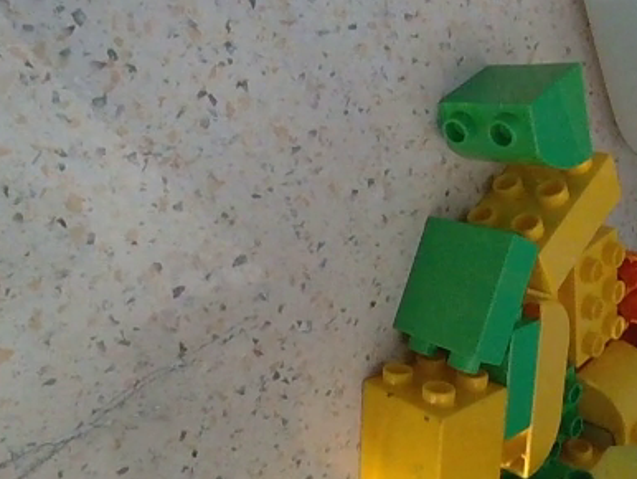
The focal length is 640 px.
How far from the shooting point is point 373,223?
7.68 inches

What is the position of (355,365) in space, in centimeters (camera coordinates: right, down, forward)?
(1.1, 3.9, 20.2)

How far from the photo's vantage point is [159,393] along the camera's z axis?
15.6cm

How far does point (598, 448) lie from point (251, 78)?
205 mm

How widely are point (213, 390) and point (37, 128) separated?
8.0cm

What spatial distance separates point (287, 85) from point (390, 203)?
0.053m

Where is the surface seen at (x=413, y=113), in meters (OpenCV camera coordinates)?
(0.028, -0.038, 0.198)

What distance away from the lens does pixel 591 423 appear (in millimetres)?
262

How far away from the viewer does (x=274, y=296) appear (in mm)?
175

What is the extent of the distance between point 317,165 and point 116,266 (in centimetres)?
6.3

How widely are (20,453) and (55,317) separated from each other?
3.1 centimetres

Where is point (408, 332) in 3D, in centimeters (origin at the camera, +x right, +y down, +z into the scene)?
(2.8, 2.9, 20.5)

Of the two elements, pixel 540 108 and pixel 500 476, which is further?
pixel 500 476

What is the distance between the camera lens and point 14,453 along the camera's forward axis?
13.4cm

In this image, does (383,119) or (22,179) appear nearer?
(22,179)

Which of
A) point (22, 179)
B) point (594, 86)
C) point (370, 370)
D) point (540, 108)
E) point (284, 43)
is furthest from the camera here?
point (594, 86)

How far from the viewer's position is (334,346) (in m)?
0.194

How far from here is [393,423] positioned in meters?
0.196

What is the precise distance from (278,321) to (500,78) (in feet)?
0.338

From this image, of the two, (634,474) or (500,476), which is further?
(500,476)

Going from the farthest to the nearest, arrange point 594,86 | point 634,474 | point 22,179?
point 594,86 > point 22,179 > point 634,474

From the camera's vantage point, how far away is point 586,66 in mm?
257

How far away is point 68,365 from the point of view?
0.139 meters
